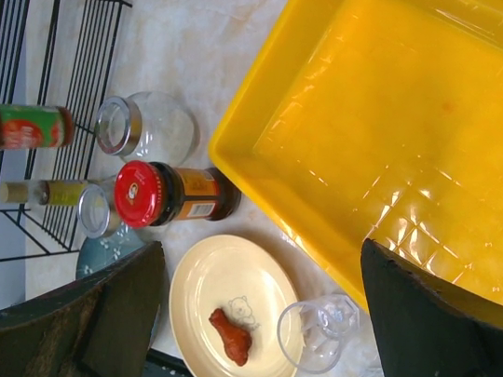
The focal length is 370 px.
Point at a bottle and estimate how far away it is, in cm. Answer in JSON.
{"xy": [3, 126], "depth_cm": 40.2}
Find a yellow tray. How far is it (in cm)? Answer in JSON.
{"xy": [398, 115], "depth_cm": 34.8}
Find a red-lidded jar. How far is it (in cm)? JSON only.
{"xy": [156, 195], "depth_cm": 34.0}
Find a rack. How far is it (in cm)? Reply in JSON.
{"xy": [83, 9], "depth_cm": 62.7}
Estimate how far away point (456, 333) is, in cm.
7.4
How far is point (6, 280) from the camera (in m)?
0.780
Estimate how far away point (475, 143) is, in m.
0.313
